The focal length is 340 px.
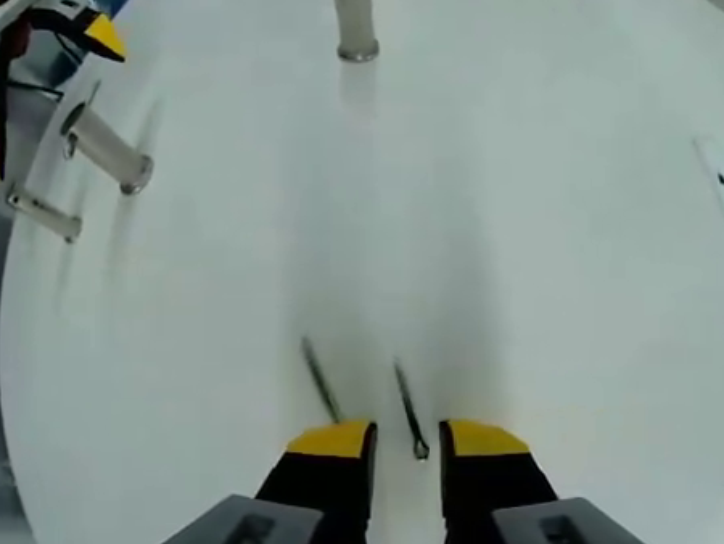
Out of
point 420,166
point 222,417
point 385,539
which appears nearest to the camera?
point 385,539

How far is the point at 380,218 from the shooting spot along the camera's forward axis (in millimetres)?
146

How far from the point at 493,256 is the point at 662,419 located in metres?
0.124

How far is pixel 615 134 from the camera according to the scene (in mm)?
148

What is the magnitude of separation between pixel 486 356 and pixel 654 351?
9.1cm

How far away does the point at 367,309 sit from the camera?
13.7 centimetres

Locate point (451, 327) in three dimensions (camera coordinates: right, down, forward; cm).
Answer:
(3.5, 2.2, 13.1)

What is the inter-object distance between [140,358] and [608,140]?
0.917 feet

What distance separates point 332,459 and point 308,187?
0.381 feet

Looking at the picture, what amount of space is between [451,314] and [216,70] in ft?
0.713

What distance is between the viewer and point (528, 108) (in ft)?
0.514

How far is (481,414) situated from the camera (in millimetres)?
120

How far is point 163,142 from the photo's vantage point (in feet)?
0.579

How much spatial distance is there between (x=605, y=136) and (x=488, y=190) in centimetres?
9.2

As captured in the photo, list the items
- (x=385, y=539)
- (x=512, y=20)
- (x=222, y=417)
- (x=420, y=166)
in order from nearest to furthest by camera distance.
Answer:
(x=385, y=539), (x=222, y=417), (x=420, y=166), (x=512, y=20)

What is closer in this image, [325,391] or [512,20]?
[325,391]

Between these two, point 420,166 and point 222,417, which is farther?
point 420,166

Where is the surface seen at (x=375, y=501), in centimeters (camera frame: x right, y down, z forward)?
(0.3, 9.3, 11.5)

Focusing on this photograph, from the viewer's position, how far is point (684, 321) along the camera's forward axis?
0.380 ft

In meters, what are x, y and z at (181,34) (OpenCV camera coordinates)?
(-0.169, -0.210, 0.217)

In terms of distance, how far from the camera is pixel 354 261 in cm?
14.2

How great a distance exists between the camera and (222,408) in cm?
13.1
